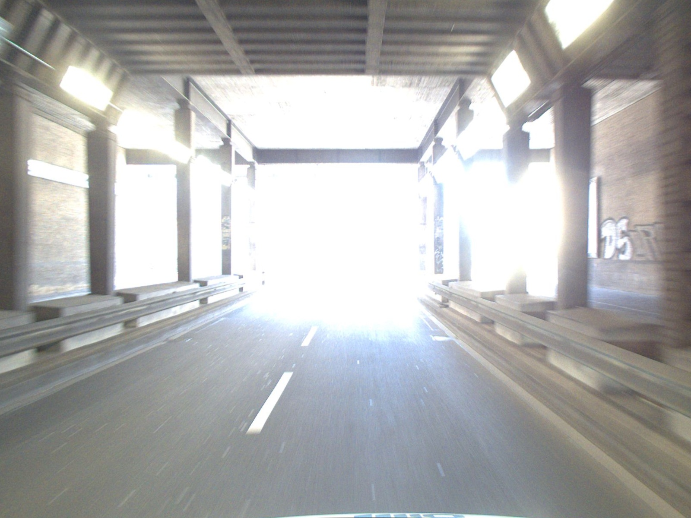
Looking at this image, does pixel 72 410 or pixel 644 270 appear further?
pixel 644 270

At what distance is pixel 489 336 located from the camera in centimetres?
1187

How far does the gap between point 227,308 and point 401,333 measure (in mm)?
7581

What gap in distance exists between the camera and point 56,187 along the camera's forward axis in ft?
83.0

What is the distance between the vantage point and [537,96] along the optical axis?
10965mm

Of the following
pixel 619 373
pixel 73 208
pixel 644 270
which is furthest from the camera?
pixel 73 208

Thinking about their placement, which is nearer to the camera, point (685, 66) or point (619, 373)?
point (685, 66)

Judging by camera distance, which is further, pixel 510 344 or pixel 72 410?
pixel 510 344

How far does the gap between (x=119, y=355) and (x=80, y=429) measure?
4770 mm

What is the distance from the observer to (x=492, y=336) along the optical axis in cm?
1175

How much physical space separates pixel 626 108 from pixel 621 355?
18.7m

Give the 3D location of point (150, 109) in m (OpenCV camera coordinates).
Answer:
(-6.58, -4.83, 23.89)

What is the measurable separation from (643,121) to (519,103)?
11625 mm

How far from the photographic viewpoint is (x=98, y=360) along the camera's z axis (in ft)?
33.9

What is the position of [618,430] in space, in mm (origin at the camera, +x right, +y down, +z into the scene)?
(2251, 1348, 5672)

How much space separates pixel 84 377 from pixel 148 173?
30657 mm

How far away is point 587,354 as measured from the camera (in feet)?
24.2

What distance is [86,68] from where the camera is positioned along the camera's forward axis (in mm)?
11301

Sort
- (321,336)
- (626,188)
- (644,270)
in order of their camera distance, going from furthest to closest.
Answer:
(626,188)
(644,270)
(321,336)

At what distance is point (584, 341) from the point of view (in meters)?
7.31

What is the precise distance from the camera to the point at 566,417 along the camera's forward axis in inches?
265

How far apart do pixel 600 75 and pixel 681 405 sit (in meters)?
5.84

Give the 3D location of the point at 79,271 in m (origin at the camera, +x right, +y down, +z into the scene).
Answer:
(-10.12, 0.44, 27.00)
